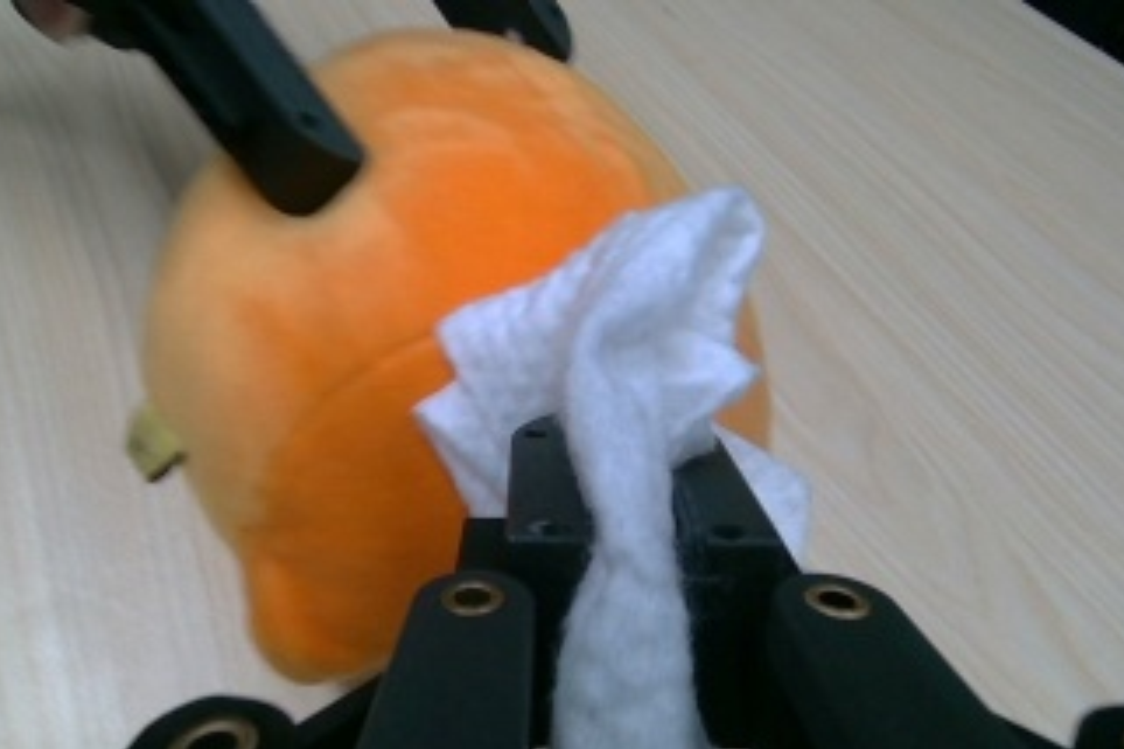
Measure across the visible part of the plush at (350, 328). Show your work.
Physical size ≈ 10.8 cm
Endpoints: (222, 536), (524, 48)
Size in pixels = √((524 - 222)² + (536 - 48)²) = 574 px
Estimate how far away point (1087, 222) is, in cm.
32.9
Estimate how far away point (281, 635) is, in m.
0.11
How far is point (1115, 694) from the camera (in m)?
0.20
